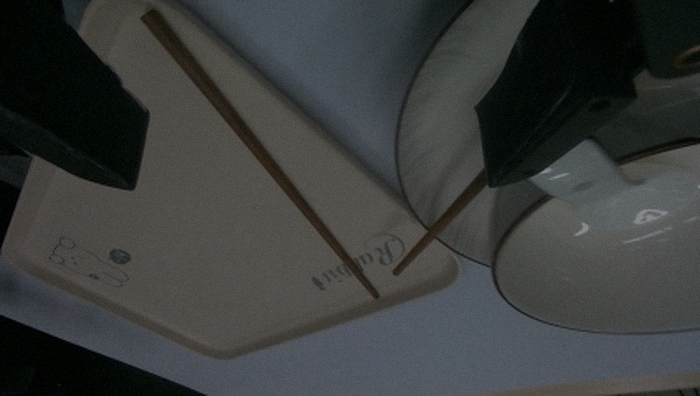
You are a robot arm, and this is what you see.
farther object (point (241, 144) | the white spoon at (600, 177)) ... Point (241, 144).
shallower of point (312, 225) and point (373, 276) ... Point (312, 225).
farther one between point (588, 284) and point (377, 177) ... Point (377, 177).
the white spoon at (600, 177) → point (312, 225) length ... 0.181 m.
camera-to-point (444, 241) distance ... 0.202 m.
